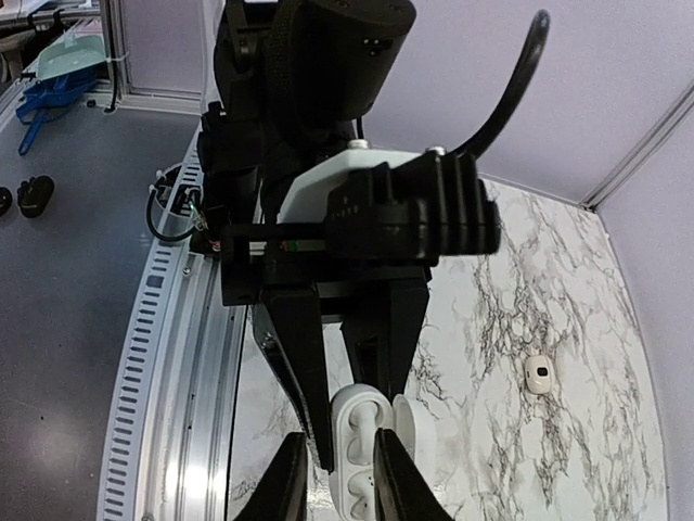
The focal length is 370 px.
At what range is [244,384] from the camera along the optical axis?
35.8 cm

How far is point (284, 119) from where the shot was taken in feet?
0.572

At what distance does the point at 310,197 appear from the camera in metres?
0.129

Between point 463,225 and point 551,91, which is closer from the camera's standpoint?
point 463,225

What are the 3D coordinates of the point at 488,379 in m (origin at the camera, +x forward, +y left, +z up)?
(0.428, -0.189, -0.152)

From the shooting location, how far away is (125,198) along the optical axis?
436 mm

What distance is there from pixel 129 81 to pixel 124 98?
30 millimetres

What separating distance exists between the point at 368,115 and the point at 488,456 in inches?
21.53

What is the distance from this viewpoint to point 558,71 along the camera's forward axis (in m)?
0.503

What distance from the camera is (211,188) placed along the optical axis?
424mm

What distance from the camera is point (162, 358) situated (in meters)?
0.349

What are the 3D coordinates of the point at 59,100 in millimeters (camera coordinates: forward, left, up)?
(467, 468, 264)

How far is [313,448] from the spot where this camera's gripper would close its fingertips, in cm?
5.8

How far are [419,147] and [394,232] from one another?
2.103 feet

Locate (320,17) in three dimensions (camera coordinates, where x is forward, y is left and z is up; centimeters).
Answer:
(12.6, 0.7, 9.4)

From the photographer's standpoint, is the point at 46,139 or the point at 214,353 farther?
the point at 46,139

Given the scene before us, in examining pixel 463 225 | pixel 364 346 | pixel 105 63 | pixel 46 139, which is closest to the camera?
pixel 463 225

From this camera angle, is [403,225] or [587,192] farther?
[587,192]

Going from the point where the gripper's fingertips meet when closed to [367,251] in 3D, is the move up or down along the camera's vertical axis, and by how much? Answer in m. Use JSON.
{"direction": "up", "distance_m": 0.053}

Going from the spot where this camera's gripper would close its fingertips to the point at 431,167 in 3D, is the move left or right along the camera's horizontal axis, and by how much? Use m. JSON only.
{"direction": "right", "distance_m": 0.019}

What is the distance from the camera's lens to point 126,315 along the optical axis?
362 mm

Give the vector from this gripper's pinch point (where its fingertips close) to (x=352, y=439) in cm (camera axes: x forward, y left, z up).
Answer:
(4.0, -0.5, -1.8)

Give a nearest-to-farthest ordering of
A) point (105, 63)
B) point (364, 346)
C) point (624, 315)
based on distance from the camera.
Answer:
1. point (364, 346)
2. point (105, 63)
3. point (624, 315)

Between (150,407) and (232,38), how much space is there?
332 mm

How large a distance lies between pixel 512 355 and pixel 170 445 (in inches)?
16.78

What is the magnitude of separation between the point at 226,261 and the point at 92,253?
0.346 meters

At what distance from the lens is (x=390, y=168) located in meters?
0.087
